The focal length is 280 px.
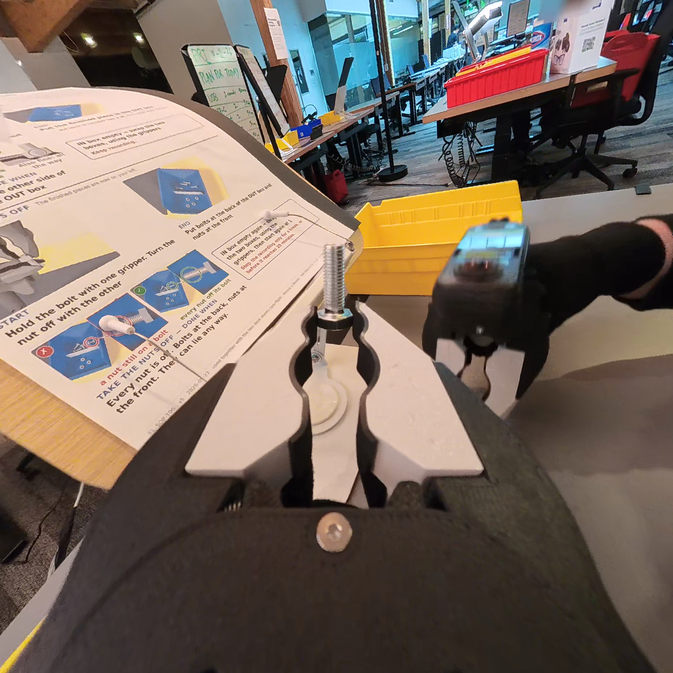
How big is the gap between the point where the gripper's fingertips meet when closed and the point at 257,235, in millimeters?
165

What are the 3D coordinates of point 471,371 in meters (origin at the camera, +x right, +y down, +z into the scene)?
(0.166, 0.043, 0.346)

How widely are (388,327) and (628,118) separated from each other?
8.729 feet

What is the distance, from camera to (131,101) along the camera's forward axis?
29.7 cm

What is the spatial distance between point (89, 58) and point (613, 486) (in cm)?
808.9

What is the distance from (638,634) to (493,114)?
72.92 inches

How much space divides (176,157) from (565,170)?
8.900ft

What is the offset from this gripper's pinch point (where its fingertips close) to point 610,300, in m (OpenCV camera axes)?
(0.361, -0.032, 0.220)

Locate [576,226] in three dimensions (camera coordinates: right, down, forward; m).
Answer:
(0.436, -0.200, 0.513)

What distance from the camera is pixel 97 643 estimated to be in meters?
0.04

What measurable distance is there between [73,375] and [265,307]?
0.419 ft

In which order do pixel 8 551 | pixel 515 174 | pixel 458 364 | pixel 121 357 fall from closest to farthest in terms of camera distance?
pixel 121 357 < pixel 458 364 < pixel 8 551 < pixel 515 174

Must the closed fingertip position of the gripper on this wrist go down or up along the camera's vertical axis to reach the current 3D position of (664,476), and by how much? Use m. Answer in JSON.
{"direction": "down", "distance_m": 0.129}

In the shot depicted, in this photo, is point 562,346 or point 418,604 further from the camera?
point 562,346

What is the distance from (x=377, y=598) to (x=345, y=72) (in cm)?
388.8

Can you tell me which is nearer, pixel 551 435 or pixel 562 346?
pixel 551 435

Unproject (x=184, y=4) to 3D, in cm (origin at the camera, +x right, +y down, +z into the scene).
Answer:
(-241.6, -526.3, 447.9)

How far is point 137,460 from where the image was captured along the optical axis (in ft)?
0.21

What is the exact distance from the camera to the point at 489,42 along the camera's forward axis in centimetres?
291.0

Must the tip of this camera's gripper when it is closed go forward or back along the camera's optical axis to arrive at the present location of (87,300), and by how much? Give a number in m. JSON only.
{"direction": "forward", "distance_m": 0.034}

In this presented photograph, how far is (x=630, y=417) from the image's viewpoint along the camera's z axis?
0.27 metres

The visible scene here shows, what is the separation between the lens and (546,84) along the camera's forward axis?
47.83 inches

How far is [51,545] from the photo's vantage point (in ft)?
3.67

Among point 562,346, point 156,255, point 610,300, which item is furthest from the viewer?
point 610,300

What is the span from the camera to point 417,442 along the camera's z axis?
0.07m

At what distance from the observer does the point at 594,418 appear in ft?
0.90

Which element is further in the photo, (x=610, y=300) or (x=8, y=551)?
(x=8, y=551)
